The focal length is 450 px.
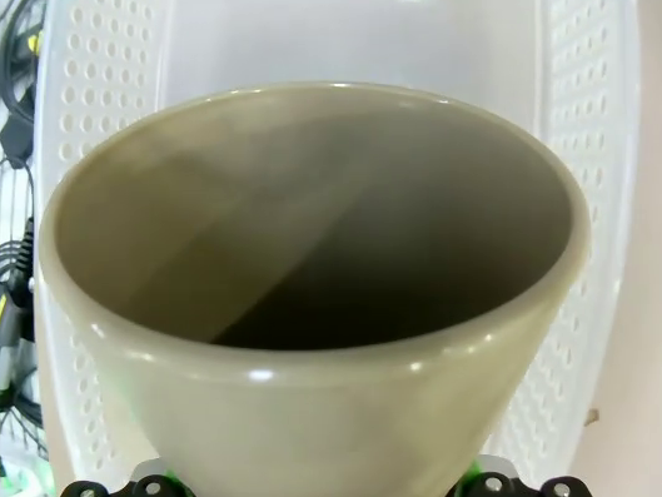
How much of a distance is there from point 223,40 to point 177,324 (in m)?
0.175

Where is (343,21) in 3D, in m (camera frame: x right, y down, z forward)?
(0.006, -0.114, 0.210)

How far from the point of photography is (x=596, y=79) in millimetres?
126

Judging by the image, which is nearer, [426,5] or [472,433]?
[472,433]

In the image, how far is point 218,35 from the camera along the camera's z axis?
0.226 m

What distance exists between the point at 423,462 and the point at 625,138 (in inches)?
4.22

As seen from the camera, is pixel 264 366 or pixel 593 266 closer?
pixel 264 366

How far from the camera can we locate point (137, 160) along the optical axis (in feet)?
0.312

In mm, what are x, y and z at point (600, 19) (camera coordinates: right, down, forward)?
(87, -77, 118)

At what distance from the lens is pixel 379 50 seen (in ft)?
0.679

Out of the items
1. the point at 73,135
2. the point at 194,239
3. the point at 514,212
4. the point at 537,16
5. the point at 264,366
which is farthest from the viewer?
the point at 537,16

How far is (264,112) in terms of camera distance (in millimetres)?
110

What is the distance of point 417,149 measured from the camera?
0.352ft

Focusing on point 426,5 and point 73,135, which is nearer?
point 73,135

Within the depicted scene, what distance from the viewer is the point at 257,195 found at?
11.7 centimetres

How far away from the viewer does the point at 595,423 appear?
0.192 m

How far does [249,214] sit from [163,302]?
0.032 metres

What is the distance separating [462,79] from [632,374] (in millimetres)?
168

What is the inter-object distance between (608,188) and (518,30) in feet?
0.369

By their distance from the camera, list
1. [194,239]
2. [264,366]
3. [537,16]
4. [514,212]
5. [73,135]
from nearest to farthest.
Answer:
1. [264,366]
2. [514,212]
3. [194,239]
4. [73,135]
5. [537,16]

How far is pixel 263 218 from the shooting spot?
120 mm

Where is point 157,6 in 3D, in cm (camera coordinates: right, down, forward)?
(-9.1, -12.9, 20.5)

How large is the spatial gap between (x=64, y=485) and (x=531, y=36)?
0.431m
